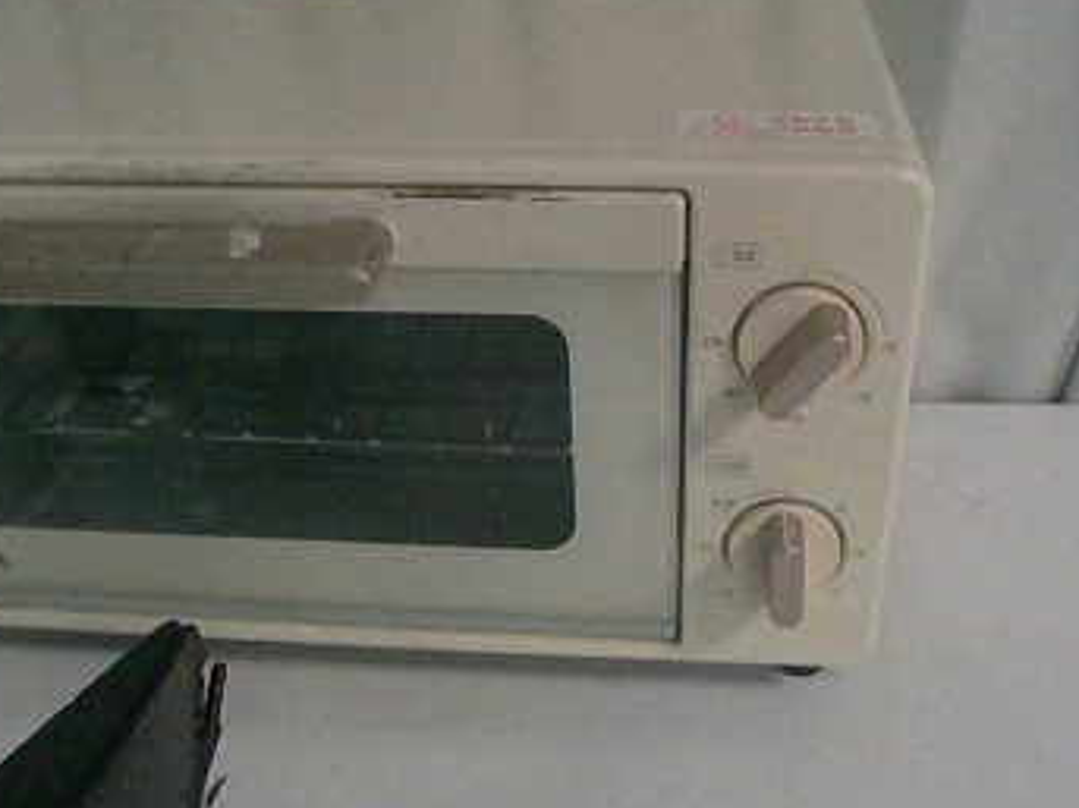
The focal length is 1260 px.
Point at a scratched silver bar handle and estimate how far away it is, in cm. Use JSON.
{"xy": [224, 265], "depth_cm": 32.6}
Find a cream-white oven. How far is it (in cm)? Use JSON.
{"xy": [454, 312], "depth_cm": 35.9}
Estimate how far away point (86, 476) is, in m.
0.410
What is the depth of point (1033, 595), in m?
0.489
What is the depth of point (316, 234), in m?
0.336
